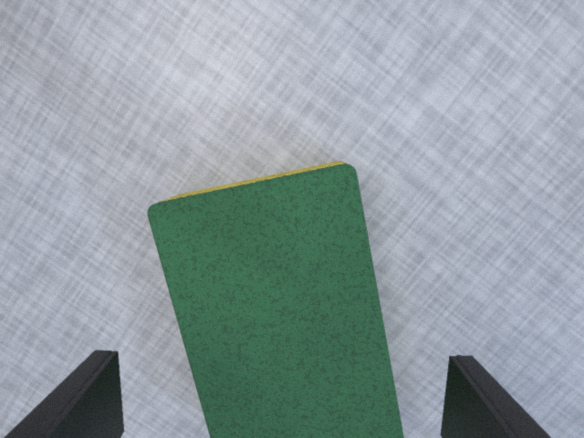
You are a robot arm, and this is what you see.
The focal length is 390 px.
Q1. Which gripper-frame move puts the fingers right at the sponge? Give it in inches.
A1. Roughly 0.1 inches left, 0.2 inches up and 1.5 inches forward.

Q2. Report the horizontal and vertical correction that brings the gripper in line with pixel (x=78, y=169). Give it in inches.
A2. The move is 3.2 inches left and 2.0 inches up.

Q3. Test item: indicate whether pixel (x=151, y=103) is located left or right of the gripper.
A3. My answer: left.

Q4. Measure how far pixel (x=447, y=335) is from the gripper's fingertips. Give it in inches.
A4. approx 3.7 inches

